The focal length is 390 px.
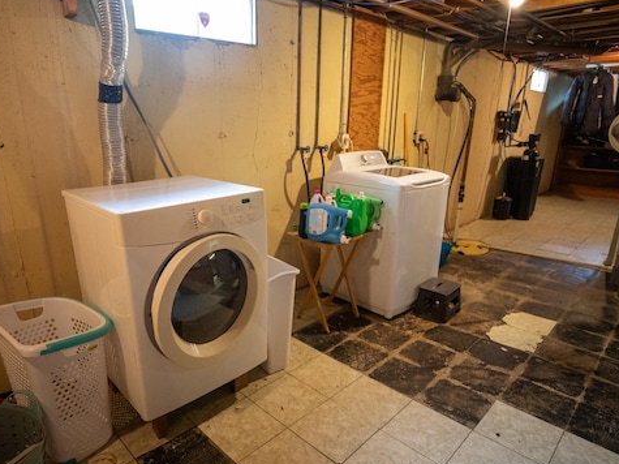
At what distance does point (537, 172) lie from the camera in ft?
18.6

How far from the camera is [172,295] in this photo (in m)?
1.42

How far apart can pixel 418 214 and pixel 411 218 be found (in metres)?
0.08

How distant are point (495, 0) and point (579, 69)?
192 inches

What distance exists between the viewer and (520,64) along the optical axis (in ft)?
18.2

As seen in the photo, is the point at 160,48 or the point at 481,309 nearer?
the point at 160,48

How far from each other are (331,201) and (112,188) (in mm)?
1251

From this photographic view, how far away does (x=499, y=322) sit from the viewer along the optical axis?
9.12 feet

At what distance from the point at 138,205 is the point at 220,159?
1086 mm

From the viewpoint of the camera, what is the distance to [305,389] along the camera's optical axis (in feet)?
6.50

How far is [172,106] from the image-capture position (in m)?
2.11

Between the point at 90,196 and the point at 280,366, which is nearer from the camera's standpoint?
the point at 90,196

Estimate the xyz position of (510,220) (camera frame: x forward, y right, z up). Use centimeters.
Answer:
(566, 275, 14)

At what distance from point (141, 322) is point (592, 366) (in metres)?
2.44

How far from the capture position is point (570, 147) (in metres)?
7.84

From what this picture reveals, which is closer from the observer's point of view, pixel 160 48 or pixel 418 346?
pixel 160 48

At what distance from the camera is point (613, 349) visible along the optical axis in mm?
2494

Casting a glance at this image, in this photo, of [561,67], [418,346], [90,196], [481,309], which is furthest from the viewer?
[561,67]

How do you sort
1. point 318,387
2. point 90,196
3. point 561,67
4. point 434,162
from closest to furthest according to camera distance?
point 90,196 → point 318,387 → point 434,162 → point 561,67

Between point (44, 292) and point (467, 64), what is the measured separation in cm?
453

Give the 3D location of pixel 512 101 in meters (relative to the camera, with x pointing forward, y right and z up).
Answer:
(5.65, 2.74, 1.77)

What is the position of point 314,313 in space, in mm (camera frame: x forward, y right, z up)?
(2831, 29, -601)

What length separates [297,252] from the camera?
3.17 m
